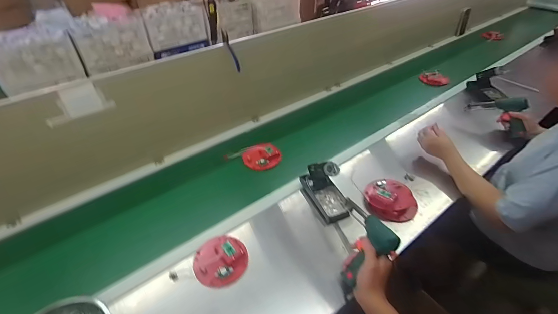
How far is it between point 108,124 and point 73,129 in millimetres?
120

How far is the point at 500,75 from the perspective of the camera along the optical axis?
111.5cm

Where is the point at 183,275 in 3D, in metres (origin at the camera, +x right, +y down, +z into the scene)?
(-0.211, 0.260, 0.639)

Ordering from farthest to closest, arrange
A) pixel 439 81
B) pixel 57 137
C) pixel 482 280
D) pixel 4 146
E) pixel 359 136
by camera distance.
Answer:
1. pixel 359 136
2. pixel 439 81
3. pixel 482 280
4. pixel 57 137
5. pixel 4 146

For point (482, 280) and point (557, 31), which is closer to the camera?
point (557, 31)

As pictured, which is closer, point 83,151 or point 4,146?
point 4,146

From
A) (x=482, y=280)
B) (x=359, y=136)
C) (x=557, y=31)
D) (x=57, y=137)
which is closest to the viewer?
(x=557, y=31)

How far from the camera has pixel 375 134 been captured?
100.4 centimetres

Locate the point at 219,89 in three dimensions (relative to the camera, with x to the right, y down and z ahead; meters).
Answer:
(-0.260, -0.295, 1.266)

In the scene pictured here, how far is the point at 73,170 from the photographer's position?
1.030m

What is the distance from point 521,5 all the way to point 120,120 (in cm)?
266.9

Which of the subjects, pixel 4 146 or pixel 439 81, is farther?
pixel 439 81

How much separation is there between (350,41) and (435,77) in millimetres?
550

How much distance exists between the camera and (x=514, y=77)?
3.426 feet

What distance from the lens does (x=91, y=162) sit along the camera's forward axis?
1.077m

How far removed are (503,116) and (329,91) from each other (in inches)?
24.73

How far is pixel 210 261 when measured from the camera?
65.2cm

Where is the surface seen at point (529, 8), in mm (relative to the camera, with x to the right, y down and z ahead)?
(1730, -1025, 2008)

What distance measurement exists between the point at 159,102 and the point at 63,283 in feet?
2.380

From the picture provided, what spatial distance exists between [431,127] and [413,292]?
2.149 feet

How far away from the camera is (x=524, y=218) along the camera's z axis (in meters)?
0.700

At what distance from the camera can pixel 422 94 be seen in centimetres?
136.4

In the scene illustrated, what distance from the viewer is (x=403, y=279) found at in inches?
45.08
